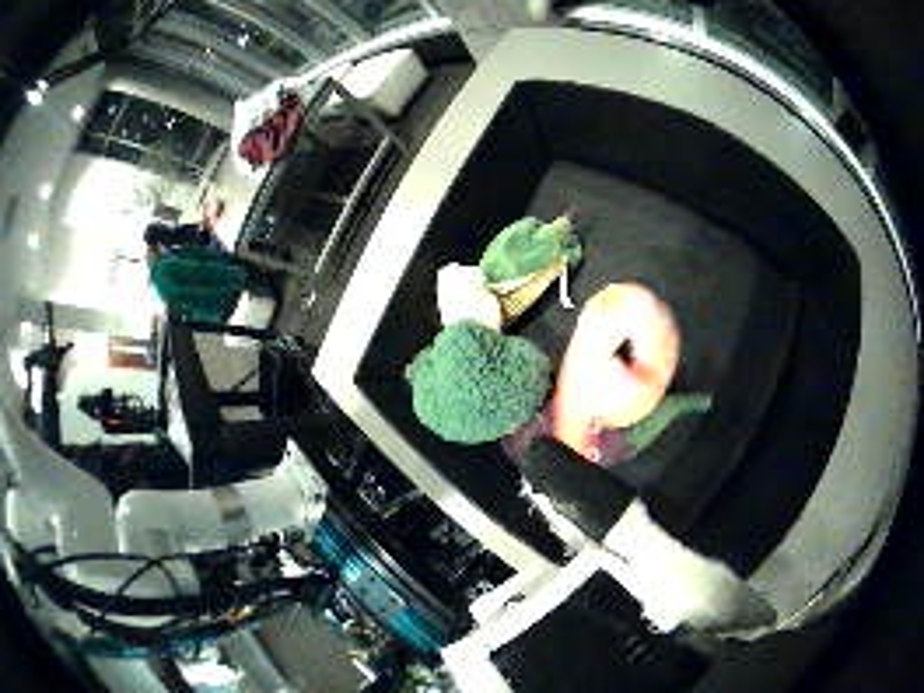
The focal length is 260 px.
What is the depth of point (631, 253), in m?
0.251
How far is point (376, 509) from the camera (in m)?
0.414
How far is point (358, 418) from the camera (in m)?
0.447
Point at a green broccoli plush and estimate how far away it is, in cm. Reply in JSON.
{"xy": [477, 383], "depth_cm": 17.7}
